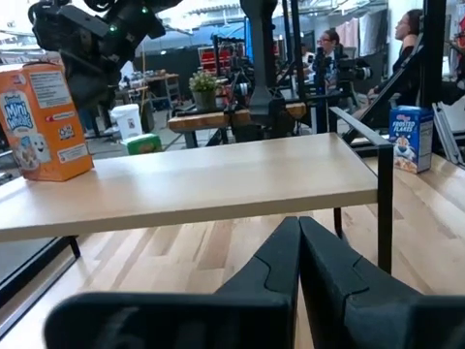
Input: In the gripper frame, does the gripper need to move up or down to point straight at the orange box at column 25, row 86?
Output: up
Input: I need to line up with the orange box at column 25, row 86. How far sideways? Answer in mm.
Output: left 254 mm
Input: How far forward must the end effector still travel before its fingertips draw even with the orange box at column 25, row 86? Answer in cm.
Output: about 22.1 cm
